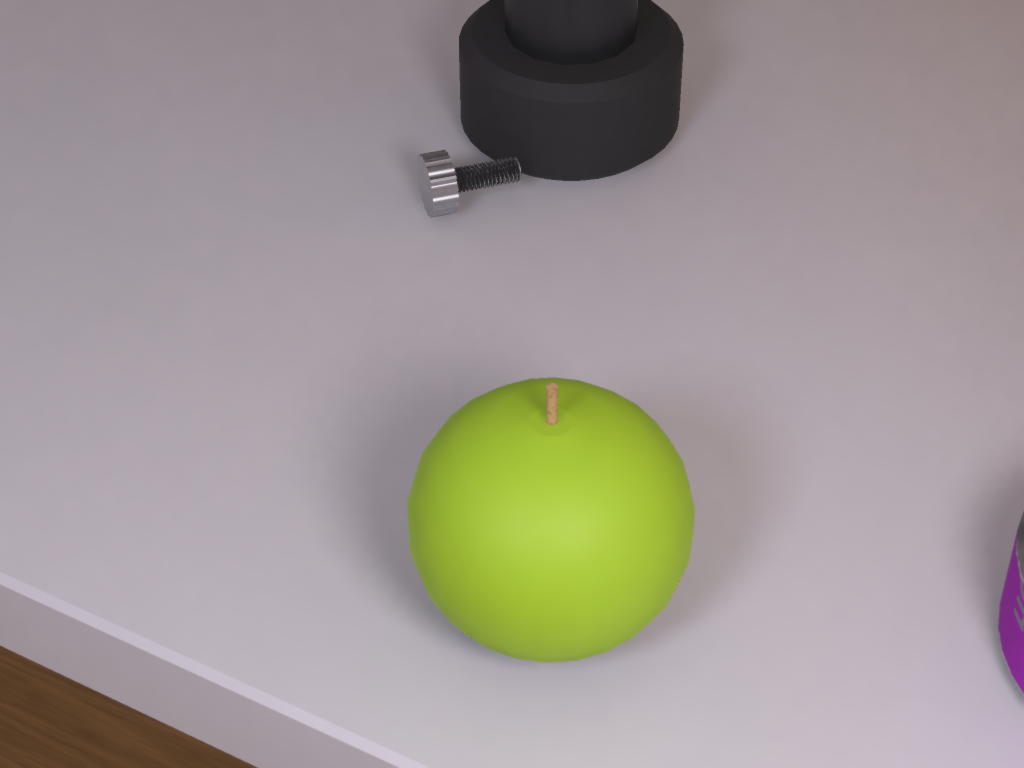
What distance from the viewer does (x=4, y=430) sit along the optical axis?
52.0cm

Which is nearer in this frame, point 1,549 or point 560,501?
point 560,501

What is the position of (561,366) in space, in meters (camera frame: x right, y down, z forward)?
(0.014, -0.005, 0.538)

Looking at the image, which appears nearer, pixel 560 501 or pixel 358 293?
pixel 560 501

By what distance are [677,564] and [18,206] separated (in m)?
0.261

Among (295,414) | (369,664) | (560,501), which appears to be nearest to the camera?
(560,501)

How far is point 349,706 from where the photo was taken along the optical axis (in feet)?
1.476

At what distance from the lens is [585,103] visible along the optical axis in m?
0.580

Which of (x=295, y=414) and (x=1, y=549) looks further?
(x=295, y=414)

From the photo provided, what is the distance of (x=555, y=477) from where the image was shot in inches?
16.62

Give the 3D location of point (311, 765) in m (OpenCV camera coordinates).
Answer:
(-0.047, 0.089, 0.458)

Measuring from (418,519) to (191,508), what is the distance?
0.278ft

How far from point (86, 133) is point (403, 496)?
196 mm

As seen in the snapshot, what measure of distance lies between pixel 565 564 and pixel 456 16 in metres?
0.305

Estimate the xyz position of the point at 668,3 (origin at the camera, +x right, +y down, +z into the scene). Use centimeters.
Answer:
(5.4, -13.2, 68.1)

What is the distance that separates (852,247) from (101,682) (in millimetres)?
249

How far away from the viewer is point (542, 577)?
0.421 m

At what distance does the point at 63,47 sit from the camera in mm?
662

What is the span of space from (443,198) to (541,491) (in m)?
0.177

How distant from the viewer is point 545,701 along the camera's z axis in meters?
0.451

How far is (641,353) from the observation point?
21.34 inches

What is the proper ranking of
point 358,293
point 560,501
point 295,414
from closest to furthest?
point 560,501, point 295,414, point 358,293

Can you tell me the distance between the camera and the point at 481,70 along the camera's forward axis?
0.590 metres
